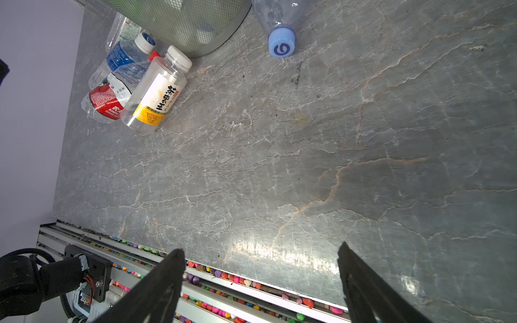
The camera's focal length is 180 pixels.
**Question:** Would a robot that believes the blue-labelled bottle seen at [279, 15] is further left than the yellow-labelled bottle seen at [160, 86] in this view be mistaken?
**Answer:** Yes.

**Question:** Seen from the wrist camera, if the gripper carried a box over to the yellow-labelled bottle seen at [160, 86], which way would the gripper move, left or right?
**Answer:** Left.

